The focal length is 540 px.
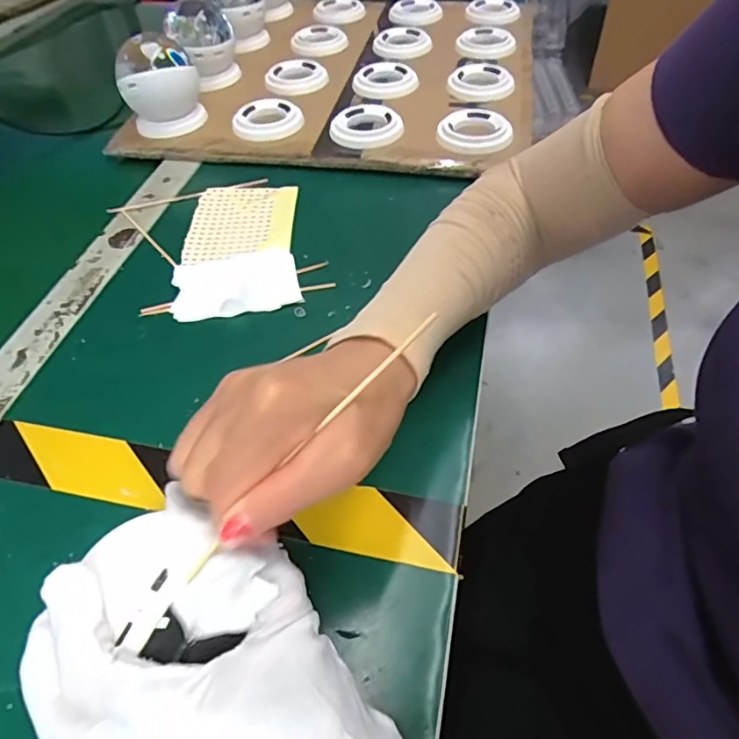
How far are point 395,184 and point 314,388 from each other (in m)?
0.358

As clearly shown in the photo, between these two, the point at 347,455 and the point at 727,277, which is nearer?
the point at 347,455

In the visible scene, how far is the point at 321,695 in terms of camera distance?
7.78 inches

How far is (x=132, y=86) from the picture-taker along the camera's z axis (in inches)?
21.15

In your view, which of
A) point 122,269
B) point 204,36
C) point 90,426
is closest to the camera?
point 90,426

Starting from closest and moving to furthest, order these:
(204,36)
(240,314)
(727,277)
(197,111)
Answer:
(240,314), (197,111), (204,36), (727,277)

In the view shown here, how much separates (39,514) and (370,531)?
189 mm

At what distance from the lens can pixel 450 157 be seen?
1.665 ft

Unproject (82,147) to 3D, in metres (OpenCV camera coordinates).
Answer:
(-0.346, -0.269, 0.658)

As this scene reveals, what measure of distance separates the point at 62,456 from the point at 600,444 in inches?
15.91

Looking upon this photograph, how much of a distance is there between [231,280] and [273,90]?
33.6cm

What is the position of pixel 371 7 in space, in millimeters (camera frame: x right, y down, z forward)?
(3, -526, 792)

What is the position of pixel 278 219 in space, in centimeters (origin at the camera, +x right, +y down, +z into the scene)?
(-8.0, -13.3, 48.3)

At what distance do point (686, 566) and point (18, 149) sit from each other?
781 millimetres

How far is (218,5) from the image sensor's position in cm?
68.8

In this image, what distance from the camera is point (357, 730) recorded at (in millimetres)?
196

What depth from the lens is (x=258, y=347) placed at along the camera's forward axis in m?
0.382

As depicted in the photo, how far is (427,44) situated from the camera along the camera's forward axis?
68.6 cm

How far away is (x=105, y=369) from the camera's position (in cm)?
37.6

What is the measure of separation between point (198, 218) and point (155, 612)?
1.228 feet

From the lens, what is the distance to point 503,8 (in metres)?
0.755

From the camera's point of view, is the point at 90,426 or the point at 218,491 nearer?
the point at 218,491
